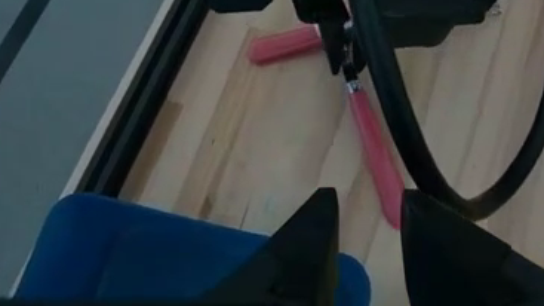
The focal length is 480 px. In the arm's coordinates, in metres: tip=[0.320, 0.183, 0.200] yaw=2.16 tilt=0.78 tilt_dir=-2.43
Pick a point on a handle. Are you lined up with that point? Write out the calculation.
Handle: pixel (371, 159)
Where the gripper would land if lowered vertically: (397, 301)
Offset right in the picture ≈ -0.013 m
Offset up in the picture ≈ 0.090 m
Picture right, in the arm's axes = (cos(yaw), sin(yaw)) = (cos(2.16), sin(2.16)) = (-0.556, 0.831)
Picture up, in the arm's axes = (-sin(yaw), cos(yaw)) = (-0.831, -0.556)
Move = offset right × picture right + offset up × picture up = -0.013 × (-0.556, 0.831) + 0.090 × (-0.831, -0.556) = (-0.068, -0.061) m
Goal = tip + move = (0.320, 0.183) + (-0.068, -0.061) = (0.252, 0.122) m
Distance to move = √((-0.068)² + (-0.061)²) = 0.091 m
Lined up (within 0.02 m)? 0.091 ≥ 0.02, so no
